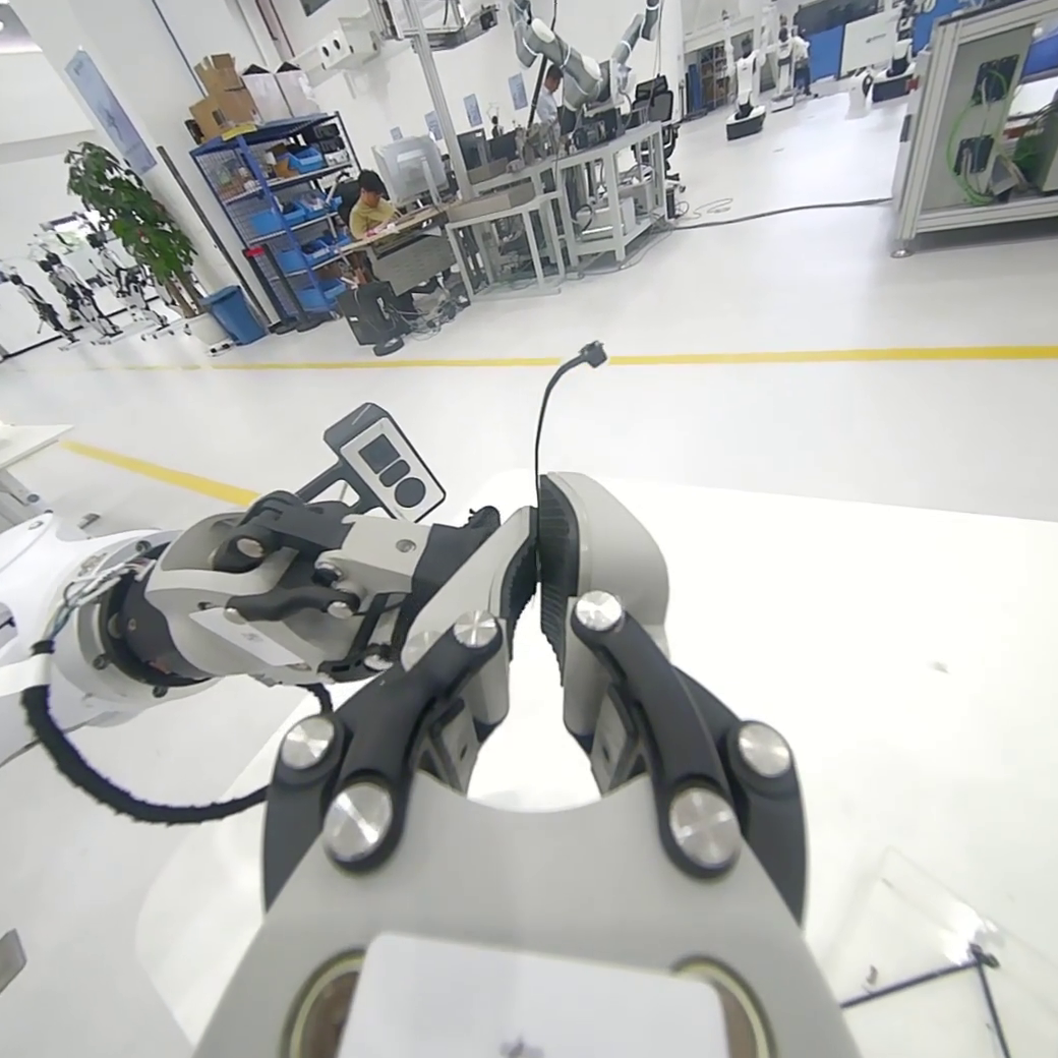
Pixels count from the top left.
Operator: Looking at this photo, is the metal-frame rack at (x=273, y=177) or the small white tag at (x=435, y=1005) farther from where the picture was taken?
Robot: The metal-frame rack
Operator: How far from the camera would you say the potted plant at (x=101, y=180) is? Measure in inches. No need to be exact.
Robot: 158 inches
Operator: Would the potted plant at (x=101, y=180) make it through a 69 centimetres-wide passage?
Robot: Yes
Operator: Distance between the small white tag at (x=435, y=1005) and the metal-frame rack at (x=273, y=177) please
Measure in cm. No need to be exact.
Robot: 573 centimetres
